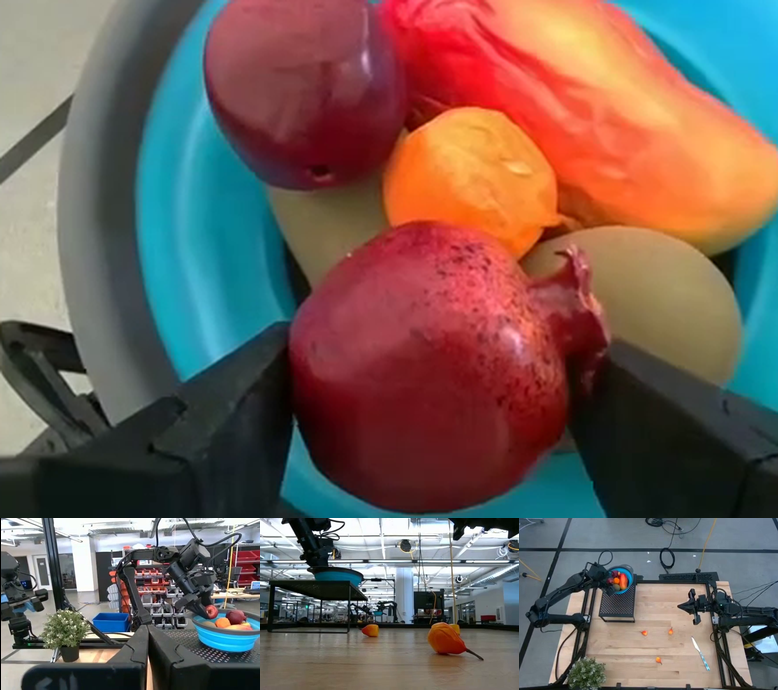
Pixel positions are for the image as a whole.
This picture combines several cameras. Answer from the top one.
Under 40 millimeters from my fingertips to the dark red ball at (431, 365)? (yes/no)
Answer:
yes
